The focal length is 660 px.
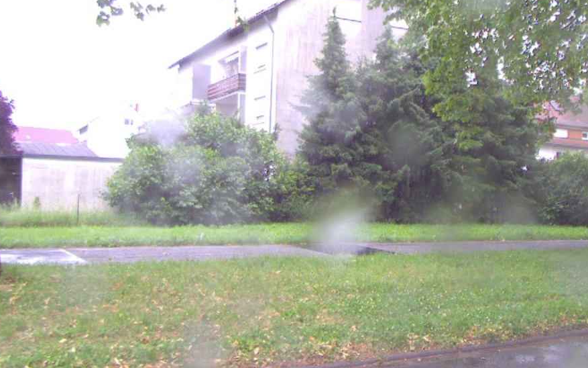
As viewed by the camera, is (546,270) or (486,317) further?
(546,270)

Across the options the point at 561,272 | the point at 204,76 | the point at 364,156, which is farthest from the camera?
the point at 204,76

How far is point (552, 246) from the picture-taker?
49.4ft

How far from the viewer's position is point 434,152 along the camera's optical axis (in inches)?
1215

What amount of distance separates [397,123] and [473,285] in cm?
2184

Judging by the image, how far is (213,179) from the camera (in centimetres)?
2479

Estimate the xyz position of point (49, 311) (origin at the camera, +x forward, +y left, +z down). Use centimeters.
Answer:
(670, 247, 124)

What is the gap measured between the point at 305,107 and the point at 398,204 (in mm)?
6152

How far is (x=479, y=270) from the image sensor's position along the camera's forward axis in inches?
408

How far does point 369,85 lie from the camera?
31.3 m

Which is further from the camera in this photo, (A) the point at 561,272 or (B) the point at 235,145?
(B) the point at 235,145

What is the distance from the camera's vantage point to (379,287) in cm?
864

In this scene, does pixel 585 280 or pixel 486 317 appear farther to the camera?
pixel 585 280

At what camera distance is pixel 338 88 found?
30141mm

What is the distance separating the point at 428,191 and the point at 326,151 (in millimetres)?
5778

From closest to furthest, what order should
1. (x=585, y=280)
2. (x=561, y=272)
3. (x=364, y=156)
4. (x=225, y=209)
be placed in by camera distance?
(x=585, y=280) → (x=561, y=272) → (x=225, y=209) → (x=364, y=156)

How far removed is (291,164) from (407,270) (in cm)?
1980

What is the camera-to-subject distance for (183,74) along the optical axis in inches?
1957

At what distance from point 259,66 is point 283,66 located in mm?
1952

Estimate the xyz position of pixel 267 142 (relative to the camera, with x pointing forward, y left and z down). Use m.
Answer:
(28.90, 1.15, -1.72)

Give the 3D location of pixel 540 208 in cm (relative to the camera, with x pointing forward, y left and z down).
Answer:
(3463, -1304, 124)

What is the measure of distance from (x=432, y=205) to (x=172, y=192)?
13525 millimetres

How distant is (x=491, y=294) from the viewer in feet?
28.5
